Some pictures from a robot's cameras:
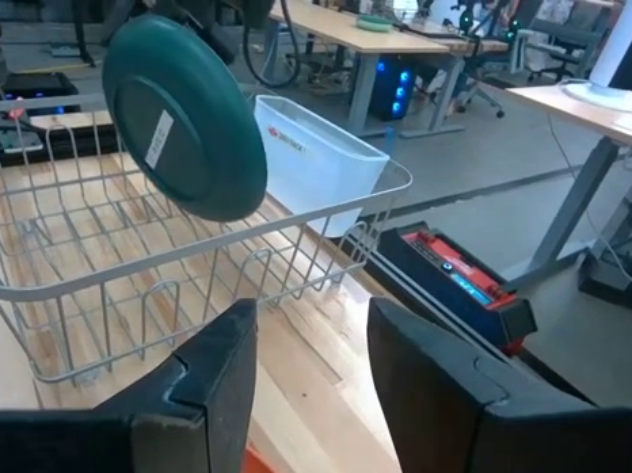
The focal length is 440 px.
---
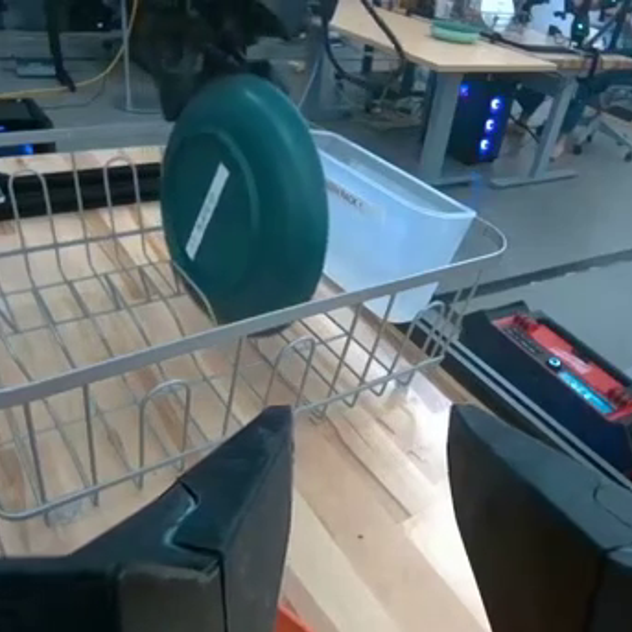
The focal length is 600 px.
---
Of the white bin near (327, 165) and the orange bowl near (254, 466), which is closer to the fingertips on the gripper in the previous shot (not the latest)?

The orange bowl

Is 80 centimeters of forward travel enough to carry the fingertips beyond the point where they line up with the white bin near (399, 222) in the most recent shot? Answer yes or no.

Yes

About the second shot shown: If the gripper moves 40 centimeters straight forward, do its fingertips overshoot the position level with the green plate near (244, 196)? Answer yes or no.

Yes

